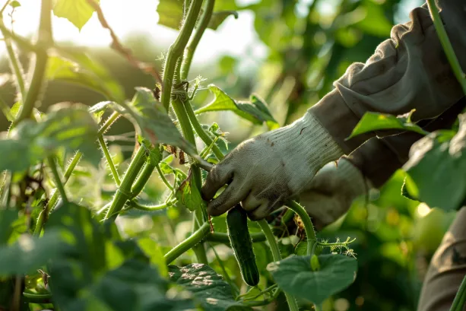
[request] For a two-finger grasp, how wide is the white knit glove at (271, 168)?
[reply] 0.3 ft
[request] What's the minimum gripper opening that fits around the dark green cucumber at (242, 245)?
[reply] 0.1 ft
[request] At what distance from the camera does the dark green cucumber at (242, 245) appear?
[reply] 4.0 ft
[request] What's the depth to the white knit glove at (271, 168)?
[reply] 4.3 ft
